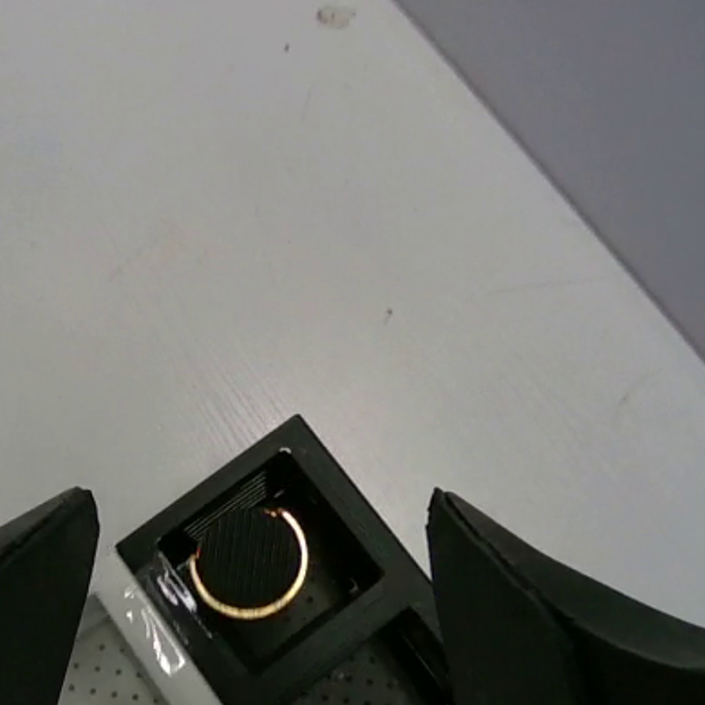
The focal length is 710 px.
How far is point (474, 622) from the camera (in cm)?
11.5
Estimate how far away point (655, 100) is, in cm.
42.7
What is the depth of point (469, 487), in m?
0.472
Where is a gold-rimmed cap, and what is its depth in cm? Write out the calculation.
Location: (252, 563)
Edge pixels: (194, 563), (306, 563)
Apparent span = 306 - 194 = 112 px
Real span ≈ 4.1 cm
Distance from the camera = focal length * real span / apparent span = 710 * 4.1 / 112 = 26.0 cm
